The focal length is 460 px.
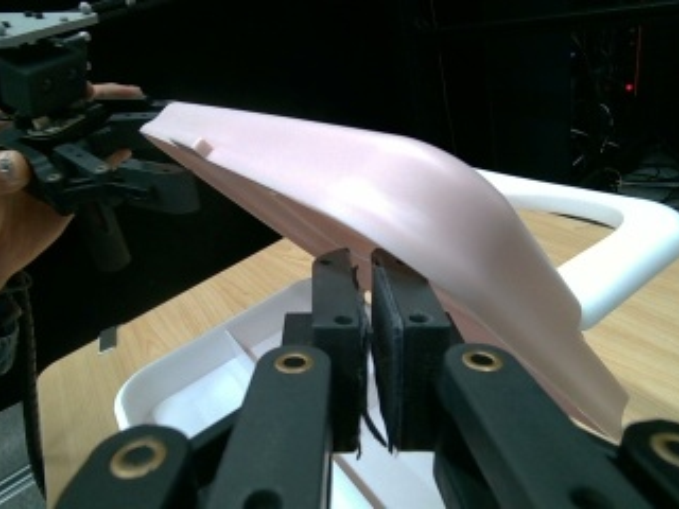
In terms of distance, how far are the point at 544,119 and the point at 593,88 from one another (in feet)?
1.04

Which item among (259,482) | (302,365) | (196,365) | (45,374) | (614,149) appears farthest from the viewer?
(614,149)

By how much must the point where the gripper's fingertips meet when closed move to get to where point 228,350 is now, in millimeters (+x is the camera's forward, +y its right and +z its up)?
(196, -80, -59)

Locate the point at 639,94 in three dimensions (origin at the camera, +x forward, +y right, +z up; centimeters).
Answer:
(182.4, 116.9, 62.5)

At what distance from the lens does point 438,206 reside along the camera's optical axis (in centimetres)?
8.6

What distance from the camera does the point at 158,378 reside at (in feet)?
0.95

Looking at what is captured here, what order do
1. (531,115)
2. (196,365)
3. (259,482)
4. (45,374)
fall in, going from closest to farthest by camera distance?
(259,482) → (196,365) → (45,374) → (531,115)

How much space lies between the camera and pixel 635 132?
73.41 inches

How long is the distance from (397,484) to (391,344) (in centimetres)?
16.3

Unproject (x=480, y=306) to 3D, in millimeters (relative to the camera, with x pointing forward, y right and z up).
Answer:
(90, 27, -10)

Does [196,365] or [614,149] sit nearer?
[196,365]

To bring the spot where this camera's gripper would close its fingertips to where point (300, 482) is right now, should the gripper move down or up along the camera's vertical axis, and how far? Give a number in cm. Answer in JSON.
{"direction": "down", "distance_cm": 1.7}

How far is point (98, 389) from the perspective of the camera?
19.33 inches

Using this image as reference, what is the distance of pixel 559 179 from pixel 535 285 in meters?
1.72

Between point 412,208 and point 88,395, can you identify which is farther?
point 88,395

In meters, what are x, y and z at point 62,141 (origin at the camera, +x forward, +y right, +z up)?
(0.255, -0.157, 0.064)

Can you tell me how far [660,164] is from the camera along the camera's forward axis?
187.2 centimetres

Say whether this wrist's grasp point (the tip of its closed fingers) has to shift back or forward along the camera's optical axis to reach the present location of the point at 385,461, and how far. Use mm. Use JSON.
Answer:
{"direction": "forward", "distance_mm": 113}

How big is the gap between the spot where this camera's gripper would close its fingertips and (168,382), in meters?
0.23

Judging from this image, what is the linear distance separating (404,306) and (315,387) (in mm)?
25

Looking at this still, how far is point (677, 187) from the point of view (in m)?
1.71

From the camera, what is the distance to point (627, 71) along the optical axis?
1.80m

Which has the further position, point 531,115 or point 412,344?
point 531,115

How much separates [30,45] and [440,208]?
276mm

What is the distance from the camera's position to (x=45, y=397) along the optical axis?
0.50 meters

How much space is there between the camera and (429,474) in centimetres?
21.5

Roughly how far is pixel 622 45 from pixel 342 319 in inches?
84.16
